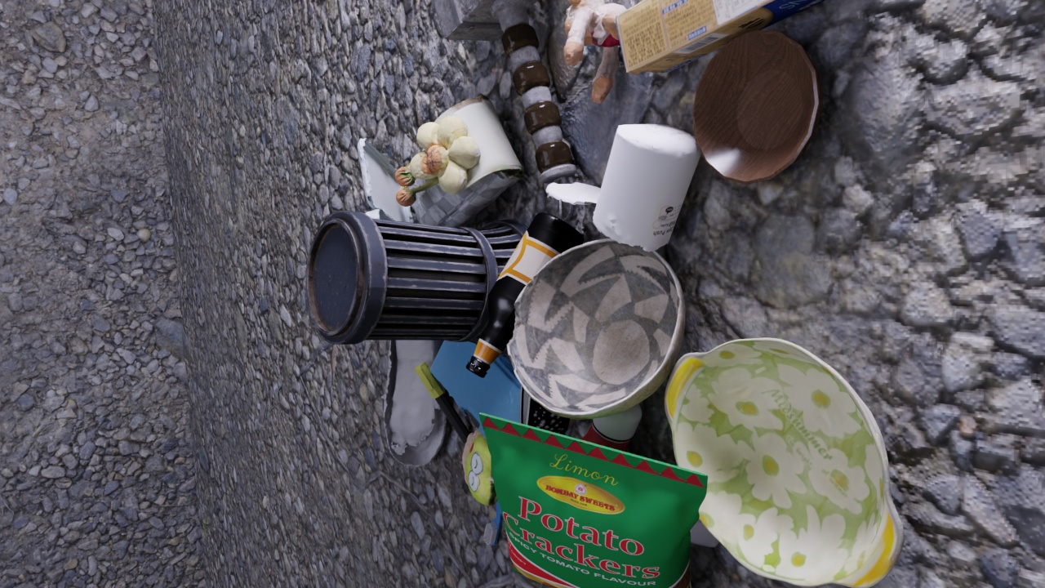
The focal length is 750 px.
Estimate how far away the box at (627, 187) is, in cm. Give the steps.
Endpoints: (546, 187), (672, 234)
Actual size ≈ 12.5 cm
Apparent size = √((672 - 546)² + (234 - 187)²) = 134 px
Depth = focal length · actual size / apparent size = 750 · 12.5 / 134 = 70.0 cm
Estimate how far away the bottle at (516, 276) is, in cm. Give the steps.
Endpoints: (570, 224), (466, 367)
Actual size ≈ 18.6 cm
Apparent size = √((570 - 466)² + (367 - 224)²) = 177 px
Depth = focal length · actual size / apparent size = 750 · 18.6 / 177 = 78.8 cm
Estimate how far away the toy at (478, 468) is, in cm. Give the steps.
Endpoints: (475, 430), (482, 504)
Actual size ≈ 9.7 cm
Apparent size = √((482 - 475)² + (504 - 430)²) = 74 px
Depth = focal length · actual size / apparent size = 750 · 9.7 / 74 = 98.3 cm
